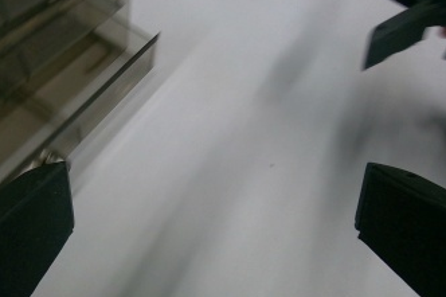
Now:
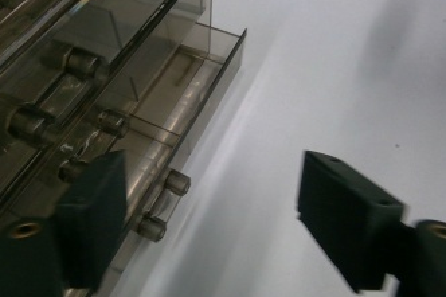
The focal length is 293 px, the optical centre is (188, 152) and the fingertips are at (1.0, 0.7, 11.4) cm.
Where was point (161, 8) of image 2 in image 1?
out of view
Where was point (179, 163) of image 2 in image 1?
[66, 147]
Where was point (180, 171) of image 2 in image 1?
[67, 156]
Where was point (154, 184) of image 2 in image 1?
[29, 160]
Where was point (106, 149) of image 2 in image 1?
out of view
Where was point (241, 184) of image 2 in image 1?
[125, 180]
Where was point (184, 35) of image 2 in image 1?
[98, 24]
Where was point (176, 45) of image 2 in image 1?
[86, 31]
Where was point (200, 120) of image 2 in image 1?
[94, 109]
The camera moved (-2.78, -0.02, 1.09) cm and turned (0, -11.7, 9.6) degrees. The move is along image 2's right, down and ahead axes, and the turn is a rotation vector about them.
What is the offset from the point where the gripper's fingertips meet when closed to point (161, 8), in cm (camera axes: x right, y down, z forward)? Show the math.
In image 1: out of view, so can't triangulate
Depth by eye ≈ 13.1 cm
Right of the camera = (x - centre x) × depth / focal length = (161 - 188) × 13.1 / 293 = -1.2 cm
Down from the camera = (y - centre y) × depth / focal length = (8 - 152) × 13.1 / 293 = -6.4 cm
From the fingertips = (right, down, depth) - fingertips = (-1.2, -6.4, 13.1) - (1.0, 0.7, 11.4) = (-2.2, -7.1, 1.7) cm
Is that point where the fingertips would close? no
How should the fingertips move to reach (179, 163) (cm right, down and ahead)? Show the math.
In image 1: (66, 147)
Lens distortion: small
Corrected for the turn = (66, 147) rotated by (0, 11.7, -9.6) degrees = (132, 162)
Disparity in x = 132 - 179 = -47 px
Pixels from centre = 132 - 188 = -56 px
Depth = (focal length × move right - pixels from centre × move ahead) / disparity = (293 × (-2.78) - (-56) × 1.09) / (-47) = (-814.54 - (-61.04)) / (-47) = -753.5 / (-47) = 16.0 cm
Right of the camera = (x - centre x) × depth / focal length = (179 - 188) × 16.0 / 293 = -0.5 cm
Down from the camera = (y - centre y) × depth / focal length = (163 - 152) × 16.0 / 293 = 0.6 cm
From the fingertips = (right, down, depth) - fingertips = (-0.5, 0.6, 16.0) - (1.0, 0.7, 11.4) = (-1.5, -0.1, 4.6) cm
Is that point where the fingertips would close? no
